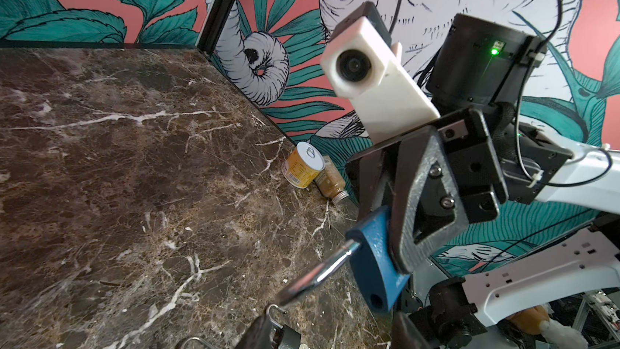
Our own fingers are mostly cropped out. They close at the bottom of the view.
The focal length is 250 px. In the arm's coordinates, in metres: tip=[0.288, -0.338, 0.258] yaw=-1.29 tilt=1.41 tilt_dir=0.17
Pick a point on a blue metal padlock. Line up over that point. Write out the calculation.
Blue metal padlock: pixel (373, 263)
Where the gripper would land: below the image
Gap right in the image: about 0.014 m
Gap up in the image: about 0.023 m
Image right, in the arm's axes = (cos(yaw), sin(yaw)) = (cos(-1.29), sin(-1.29)) = (0.277, -0.961)
Image up, in the arm's axes = (-sin(yaw), cos(yaw)) = (0.961, 0.277)
Move = gap right * image right + gap up * image up = 0.014 * (0.277, -0.961) + 0.023 * (0.961, 0.277) = (0.026, -0.007) m
Goal = tip + move = (0.288, -0.338) + (0.026, -0.007) = (0.314, -0.345) m
Length of the move = sqrt(0.026^2 + (-0.007)^2) = 0.027 m
Lined up already (within 0.02 m)? 0.027 >= 0.02, so no
